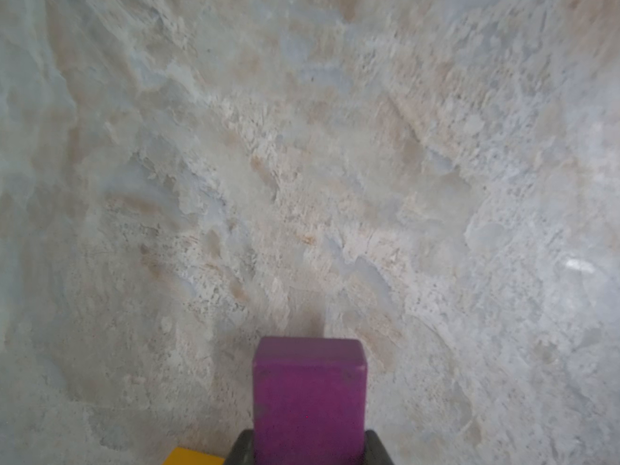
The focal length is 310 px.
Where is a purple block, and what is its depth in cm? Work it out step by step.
Position in the image: (307, 372)
Edges: (254, 433), (363, 433)
Span in pixels = 363 - 254 = 109 px
Actual span ≈ 2.7 cm
Depth = focal length · actual span / span in pixels = 310 · 2.7 / 109 = 7.7 cm
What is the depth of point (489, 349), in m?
0.102
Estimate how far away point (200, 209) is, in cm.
10.6
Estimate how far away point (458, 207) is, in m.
0.096
